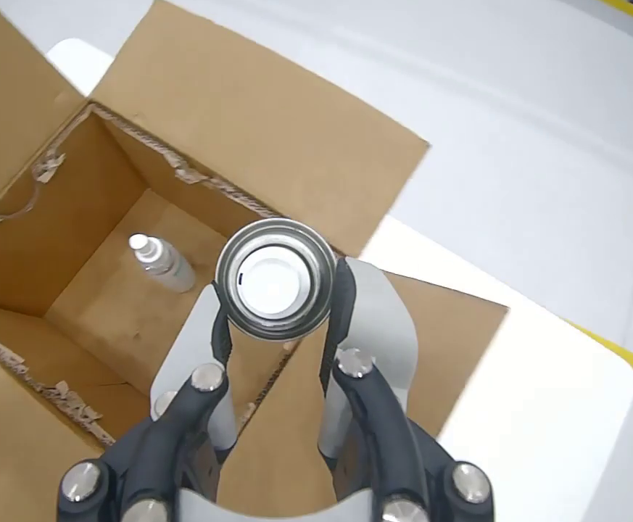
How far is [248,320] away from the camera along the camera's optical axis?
12.2cm

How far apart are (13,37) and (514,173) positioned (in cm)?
136.7

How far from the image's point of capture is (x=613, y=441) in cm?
42.2

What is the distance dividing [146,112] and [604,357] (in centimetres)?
60.1

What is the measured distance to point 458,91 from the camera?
4.433 ft

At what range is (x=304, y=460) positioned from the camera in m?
0.228

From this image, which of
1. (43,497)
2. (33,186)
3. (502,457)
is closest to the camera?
(43,497)

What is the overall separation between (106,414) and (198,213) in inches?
9.45

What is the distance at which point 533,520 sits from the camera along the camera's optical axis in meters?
0.391

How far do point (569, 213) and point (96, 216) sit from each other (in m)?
1.390

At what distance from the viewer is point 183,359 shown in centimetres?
9.3

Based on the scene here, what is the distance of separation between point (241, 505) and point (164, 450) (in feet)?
0.675

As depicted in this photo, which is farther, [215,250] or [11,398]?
[215,250]

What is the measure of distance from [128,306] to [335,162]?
30.7 cm

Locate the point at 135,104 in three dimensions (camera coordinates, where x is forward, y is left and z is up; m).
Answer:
(0.321, 0.171, 0.145)

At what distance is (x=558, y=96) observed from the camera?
136.6 cm

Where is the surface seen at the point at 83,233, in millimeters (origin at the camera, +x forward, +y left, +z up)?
(403, 280, 31)

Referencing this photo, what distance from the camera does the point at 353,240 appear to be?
0.295 m

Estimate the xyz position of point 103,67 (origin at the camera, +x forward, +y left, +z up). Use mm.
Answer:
(540, 343, 309)

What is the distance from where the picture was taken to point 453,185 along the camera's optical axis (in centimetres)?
122.7

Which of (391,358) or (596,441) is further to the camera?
(596,441)

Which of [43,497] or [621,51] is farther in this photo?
[621,51]

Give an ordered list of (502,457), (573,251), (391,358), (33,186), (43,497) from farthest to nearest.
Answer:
(573,251)
(502,457)
(33,186)
(43,497)
(391,358)
